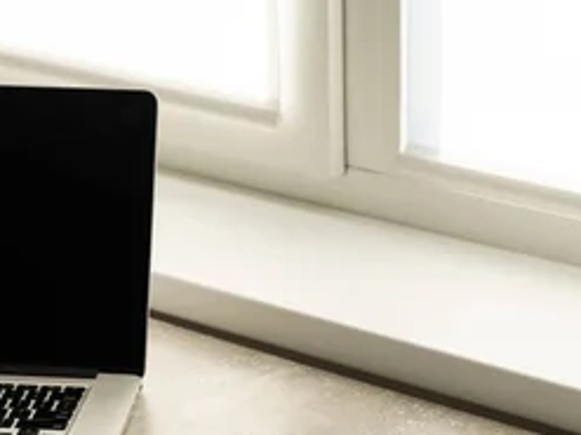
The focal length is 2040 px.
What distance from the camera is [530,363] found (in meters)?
1.58

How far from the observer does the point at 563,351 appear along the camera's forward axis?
161cm

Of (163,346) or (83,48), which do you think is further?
(83,48)

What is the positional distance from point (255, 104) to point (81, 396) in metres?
0.51

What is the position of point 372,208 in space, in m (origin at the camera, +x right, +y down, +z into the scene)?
(0.08, -0.01, 1.95)

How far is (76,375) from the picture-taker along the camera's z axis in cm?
161

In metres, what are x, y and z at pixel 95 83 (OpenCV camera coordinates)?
(-0.20, -0.14, 2.12)

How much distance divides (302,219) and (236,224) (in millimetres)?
64

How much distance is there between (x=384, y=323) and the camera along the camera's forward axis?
5.49 ft

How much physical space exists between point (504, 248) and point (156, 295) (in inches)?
12.6

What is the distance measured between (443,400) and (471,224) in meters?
0.30

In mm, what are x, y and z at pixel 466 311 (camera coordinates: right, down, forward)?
(148, 79, 1702)

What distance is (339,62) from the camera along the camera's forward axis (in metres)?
1.90

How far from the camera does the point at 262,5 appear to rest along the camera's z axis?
1971mm

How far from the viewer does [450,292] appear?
1753 millimetres

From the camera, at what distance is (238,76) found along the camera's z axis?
2.01 m

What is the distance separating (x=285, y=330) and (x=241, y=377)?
7cm

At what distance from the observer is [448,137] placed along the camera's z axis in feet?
6.15

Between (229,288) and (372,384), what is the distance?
180 millimetres
